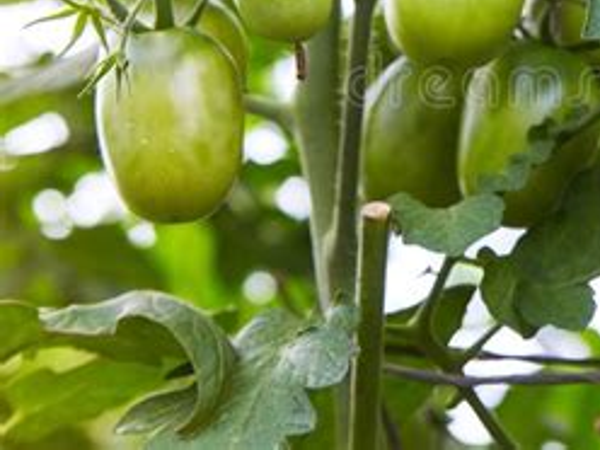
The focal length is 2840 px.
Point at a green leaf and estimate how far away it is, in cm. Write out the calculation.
Pixel: (170, 322)
Edge pixels: (42, 313), (231, 371)
Size in the image = sqrt((231 - 42)^2 + (371 - 313)^2) = 198 px
True size ≈ 5.8 cm
Depth = focal length * true size / size in the image = 2840 * 5.8 / 198 = 83.2 cm
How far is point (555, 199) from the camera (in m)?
0.890
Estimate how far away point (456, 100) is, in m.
0.915
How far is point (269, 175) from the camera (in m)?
1.236
